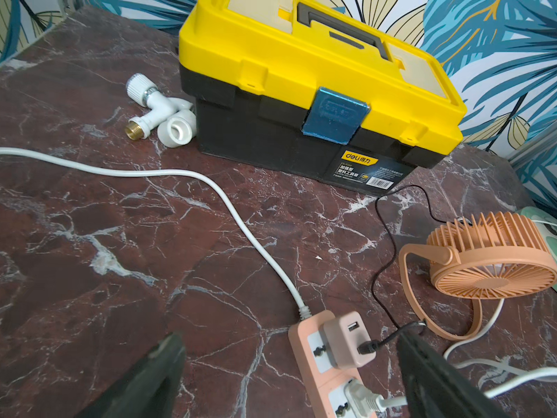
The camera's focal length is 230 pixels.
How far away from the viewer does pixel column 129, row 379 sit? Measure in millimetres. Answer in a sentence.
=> In camera coordinates, pixel column 129, row 379 has a depth of 71 millimetres.
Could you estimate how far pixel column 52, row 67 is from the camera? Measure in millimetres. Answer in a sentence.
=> The camera is separated from pixel column 52, row 67 by 365 millimetres.
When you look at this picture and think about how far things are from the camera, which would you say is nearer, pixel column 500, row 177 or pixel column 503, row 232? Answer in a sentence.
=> Of pixel column 500, row 177 and pixel column 503, row 232, the camera is closer to pixel column 503, row 232.
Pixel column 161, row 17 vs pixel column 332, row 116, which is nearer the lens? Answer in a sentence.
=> Comparing pixel column 161, row 17 and pixel column 332, row 116, the smaller distance from the camera belongs to pixel column 332, row 116.
